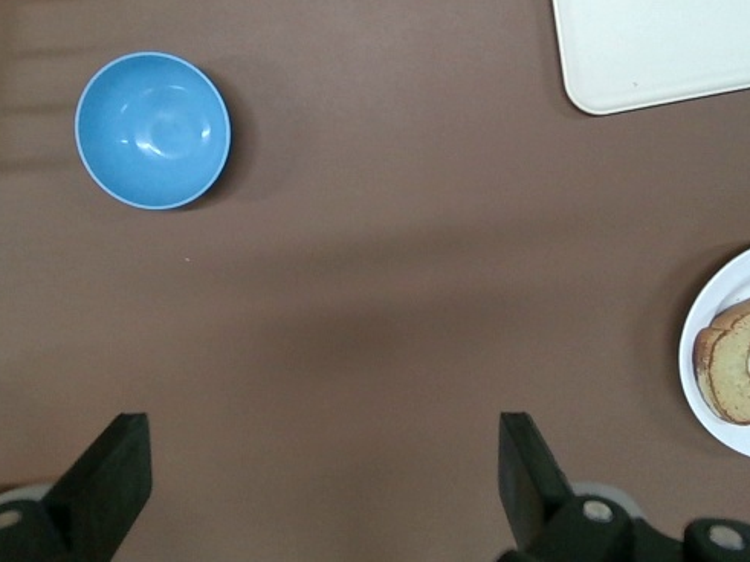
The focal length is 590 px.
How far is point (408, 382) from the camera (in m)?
0.58
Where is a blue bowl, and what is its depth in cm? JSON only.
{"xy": [150, 122], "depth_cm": 54.4}
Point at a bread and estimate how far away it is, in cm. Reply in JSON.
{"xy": [733, 394], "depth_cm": 52.2}
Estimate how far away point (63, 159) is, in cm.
56.3
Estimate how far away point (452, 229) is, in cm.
55.9
